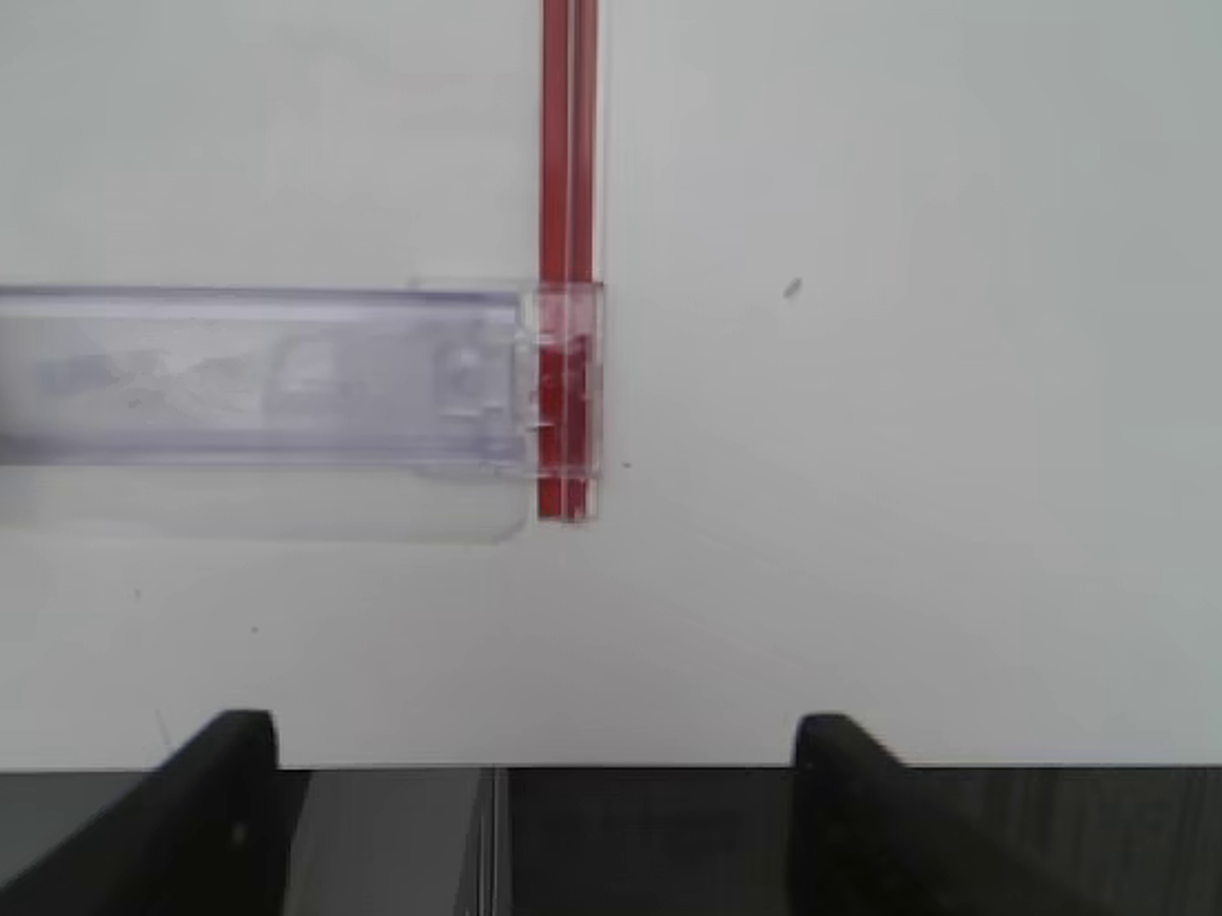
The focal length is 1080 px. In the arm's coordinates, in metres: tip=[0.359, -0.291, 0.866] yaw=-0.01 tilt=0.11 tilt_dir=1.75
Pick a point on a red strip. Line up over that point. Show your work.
Red strip: pixel (568, 411)
Going straight down, the gripper lands at: (543, 522)
Error right in the picture: about 0.005 m
Error up in the picture: about 0.023 m
Picture right, in the arm's axes = (cos(yaw), sin(yaw)) = (cos(-0.01), sin(-0.01)) = (1.000, -0.010)
Picture up, in the arm's axes = (-sin(yaw), cos(yaw)) = (0.010, 1.000)
Move = error right * picture right + error up * picture up = 0.005 * (1.000, -0.010) + 0.023 * (0.010, 1.000) = (0.005, 0.023) m
Goal = tip + move = (0.359, -0.291) + (0.005, 0.023) = (0.364, -0.268) m
Distance to move = sqrt(0.005^2 + 0.023^2) = 0.024 m
Lined up already (within 0.02 m)? 0.024 >= 0.02, so no
